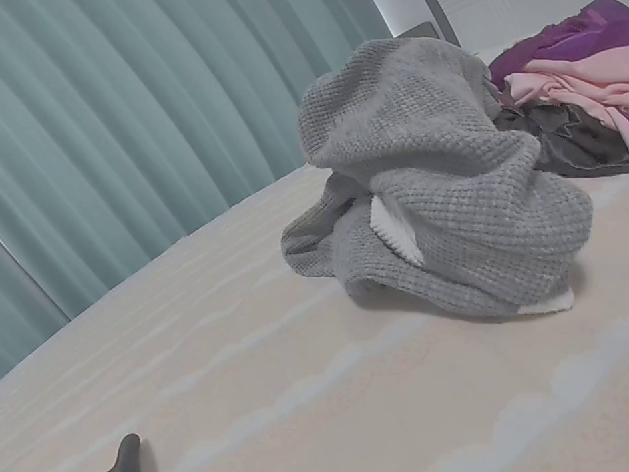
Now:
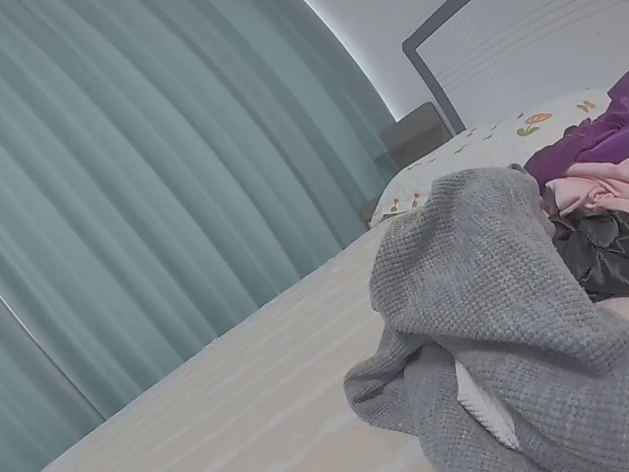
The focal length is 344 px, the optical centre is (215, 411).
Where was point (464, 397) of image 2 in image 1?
[376, 223]
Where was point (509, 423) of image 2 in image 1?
[412, 235]
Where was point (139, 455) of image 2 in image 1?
[96, 336]
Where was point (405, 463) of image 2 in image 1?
[324, 296]
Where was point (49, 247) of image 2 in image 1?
[18, 146]
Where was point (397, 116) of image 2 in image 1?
[396, 34]
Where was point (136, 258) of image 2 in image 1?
[108, 156]
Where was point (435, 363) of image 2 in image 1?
[359, 206]
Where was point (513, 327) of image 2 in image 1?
[406, 136]
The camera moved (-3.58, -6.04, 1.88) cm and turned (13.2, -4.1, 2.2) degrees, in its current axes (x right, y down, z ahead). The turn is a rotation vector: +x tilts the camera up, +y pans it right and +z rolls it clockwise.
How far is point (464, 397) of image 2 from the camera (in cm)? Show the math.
In image 1: (376, 223)
Lens distortion: too large to triangulate
Depth by eye ≈ 15.8 cm
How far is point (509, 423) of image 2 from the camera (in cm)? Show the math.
In image 1: (412, 235)
Lens distortion: too large to triangulate
Depth by eye ≈ 12.6 cm
